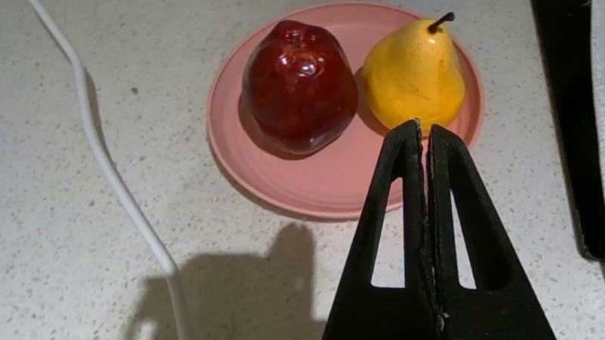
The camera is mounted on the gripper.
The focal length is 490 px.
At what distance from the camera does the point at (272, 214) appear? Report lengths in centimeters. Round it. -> Close to 30 centimeters.
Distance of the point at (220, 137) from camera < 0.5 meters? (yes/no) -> yes
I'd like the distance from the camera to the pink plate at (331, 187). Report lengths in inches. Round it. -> 12 inches, roughly.
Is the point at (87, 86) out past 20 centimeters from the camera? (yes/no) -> yes
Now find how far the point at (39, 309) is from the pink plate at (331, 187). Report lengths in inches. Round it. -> I get 7 inches.
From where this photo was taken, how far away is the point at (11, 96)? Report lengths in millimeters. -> About 375 millimeters from the camera.
